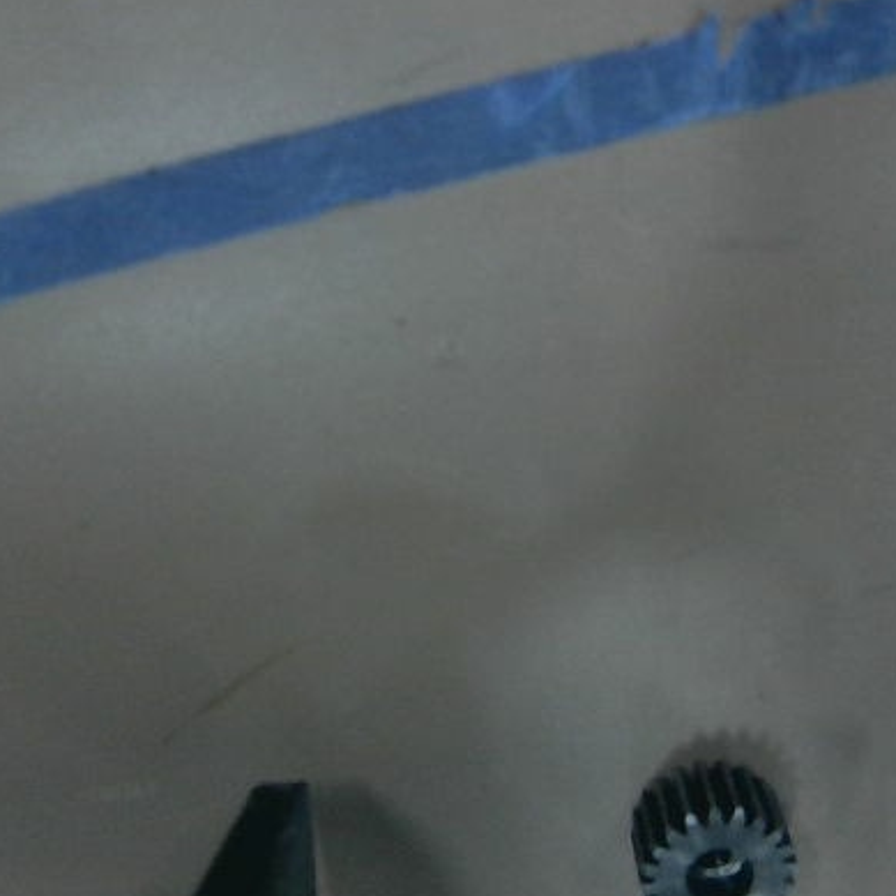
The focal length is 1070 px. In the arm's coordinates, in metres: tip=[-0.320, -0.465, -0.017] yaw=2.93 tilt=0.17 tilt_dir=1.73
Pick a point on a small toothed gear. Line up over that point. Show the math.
Small toothed gear: at (712, 846)
Spot straight below the gripper: (630, 801)
Error right in the image: about 0.010 m
Error up in the image: about 0.002 m
Image right, in the arm's axes = (cos(yaw), sin(yaw)) = (cos(2.93), sin(2.93)) = (-0.978, 0.210)
Image up, in the arm's axes = (-sin(yaw), cos(yaw)) = (-0.210, -0.978)
Move = error right * image right + error up * image up = 0.010 * (-0.978, 0.210) + 0.002 * (-0.210, -0.978) = (-0.010, 0.000) m
Target = tip + move = (-0.320, -0.465) + (-0.010, 0.000) = (-0.330, -0.465) m
Distance to move = sqrt((-0.010)^2 + 0.000^2) = 0.010 m
Already lined up (within 0.02 m)? 0.010 < 0.02, so yes
